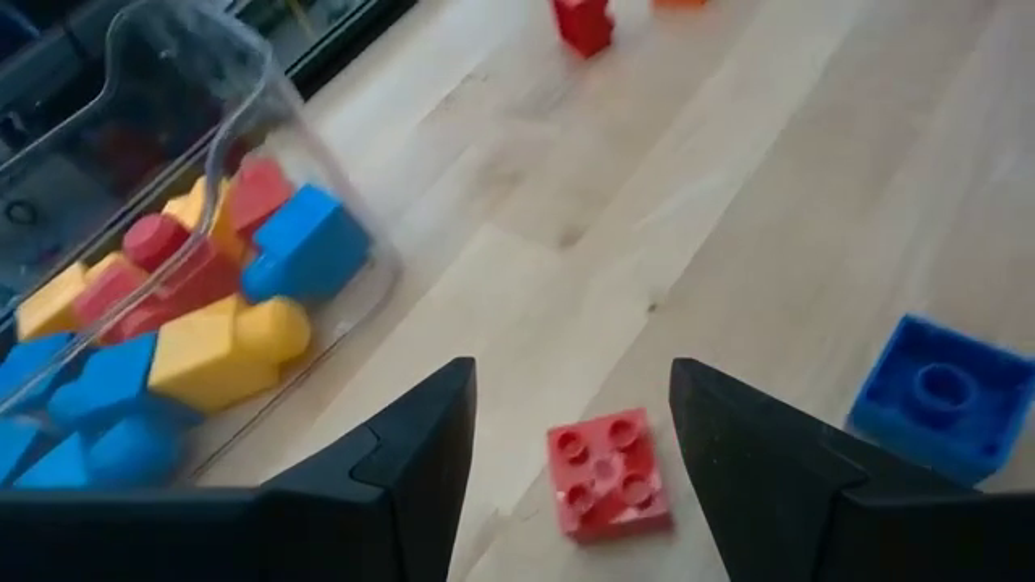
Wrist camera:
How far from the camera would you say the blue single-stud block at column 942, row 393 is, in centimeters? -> 14.2 cm
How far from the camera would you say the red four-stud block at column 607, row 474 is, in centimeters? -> 15.6 cm
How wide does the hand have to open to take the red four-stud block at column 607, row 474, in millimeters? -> 32 mm
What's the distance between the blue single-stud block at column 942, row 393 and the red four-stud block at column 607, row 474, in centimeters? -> 9.4 cm
